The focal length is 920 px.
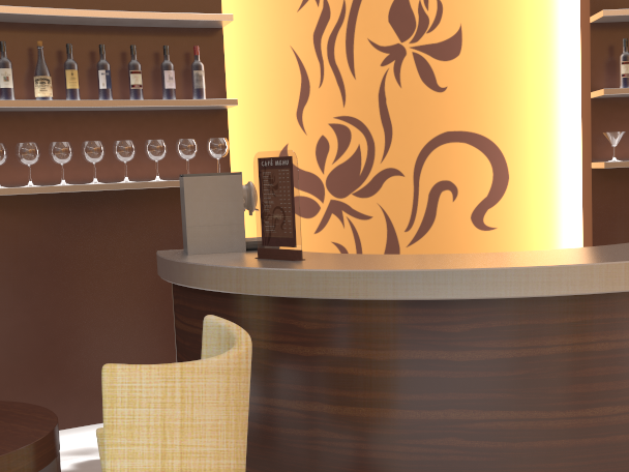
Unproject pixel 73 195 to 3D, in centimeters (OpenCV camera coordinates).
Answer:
(-128, -22, 493)

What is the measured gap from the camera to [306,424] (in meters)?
3.25

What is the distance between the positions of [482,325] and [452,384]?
223 millimetres

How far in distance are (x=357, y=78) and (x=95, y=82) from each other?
186cm

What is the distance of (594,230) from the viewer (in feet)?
18.4

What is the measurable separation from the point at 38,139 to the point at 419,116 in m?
2.54

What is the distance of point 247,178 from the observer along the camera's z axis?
6.05 meters

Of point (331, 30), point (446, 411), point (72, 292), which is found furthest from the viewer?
point (331, 30)

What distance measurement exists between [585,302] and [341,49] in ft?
11.4

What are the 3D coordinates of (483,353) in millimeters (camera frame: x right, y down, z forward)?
(559, 388, 3004)

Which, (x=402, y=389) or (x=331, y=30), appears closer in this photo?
(x=402, y=389)

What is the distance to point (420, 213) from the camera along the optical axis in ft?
20.4

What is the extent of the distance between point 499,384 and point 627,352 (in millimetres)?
447

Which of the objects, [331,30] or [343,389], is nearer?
[343,389]

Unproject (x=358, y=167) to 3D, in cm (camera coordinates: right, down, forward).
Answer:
(29, -46, 614)

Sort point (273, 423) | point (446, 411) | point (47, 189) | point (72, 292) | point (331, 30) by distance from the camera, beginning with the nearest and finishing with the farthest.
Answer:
1. point (446, 411)
2. point (273, 423)
3. point (47, 189)
4. point (72, 292)
5. point (331, 30)

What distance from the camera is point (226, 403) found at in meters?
2.29

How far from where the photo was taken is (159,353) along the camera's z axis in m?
5.16

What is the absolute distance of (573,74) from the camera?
6.31 m

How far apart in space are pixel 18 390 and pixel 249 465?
6.23ft

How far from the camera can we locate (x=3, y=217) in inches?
188

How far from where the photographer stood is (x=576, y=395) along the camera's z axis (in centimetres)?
301

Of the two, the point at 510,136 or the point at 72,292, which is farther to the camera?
the point at 510,136
